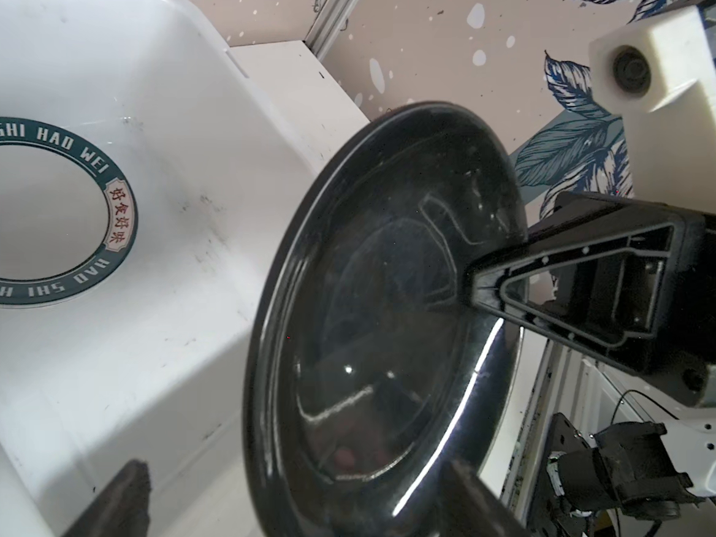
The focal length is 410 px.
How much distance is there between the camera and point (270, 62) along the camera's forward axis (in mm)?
698

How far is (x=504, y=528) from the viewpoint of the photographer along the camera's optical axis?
8.0 cm

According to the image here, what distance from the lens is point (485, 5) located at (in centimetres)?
68.8

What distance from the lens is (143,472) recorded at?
0.09 m

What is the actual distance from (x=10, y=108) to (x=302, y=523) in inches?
16.86

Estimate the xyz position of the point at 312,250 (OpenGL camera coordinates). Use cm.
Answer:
(-1.2, 0.4, -9.9)

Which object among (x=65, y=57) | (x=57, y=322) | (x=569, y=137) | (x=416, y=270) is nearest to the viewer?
(x=416, y=270)

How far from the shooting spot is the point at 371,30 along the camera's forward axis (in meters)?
0.80

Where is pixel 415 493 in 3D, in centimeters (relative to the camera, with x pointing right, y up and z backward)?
(2.0, -8.1, -17.3)

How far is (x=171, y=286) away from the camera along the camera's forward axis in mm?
394

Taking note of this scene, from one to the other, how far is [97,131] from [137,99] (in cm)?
5.6

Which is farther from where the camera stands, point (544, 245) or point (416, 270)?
point (544, 245)

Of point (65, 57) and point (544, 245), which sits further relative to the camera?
point (65, 57)

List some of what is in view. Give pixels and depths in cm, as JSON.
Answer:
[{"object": "lettered white plate", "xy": [8, 213], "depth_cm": 30.6}]

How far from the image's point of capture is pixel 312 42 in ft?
2.77

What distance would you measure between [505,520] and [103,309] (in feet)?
1.19

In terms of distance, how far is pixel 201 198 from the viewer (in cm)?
45.6

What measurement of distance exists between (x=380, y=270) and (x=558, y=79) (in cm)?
67.0
